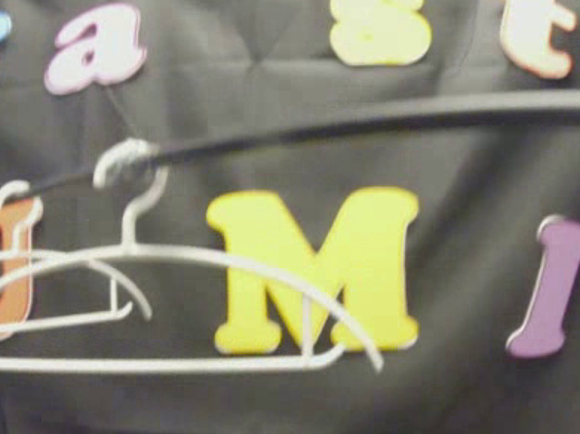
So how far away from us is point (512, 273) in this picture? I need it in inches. 30.4 inches, roughly.
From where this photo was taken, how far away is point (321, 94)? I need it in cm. Around 83.9 centimetres.
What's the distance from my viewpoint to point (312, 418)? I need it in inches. 28.7 inches from the camera.
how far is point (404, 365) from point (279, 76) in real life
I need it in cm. About 62.0 centimetres.
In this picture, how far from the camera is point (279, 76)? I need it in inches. About 33.3 inches.
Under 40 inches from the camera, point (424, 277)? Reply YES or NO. YES
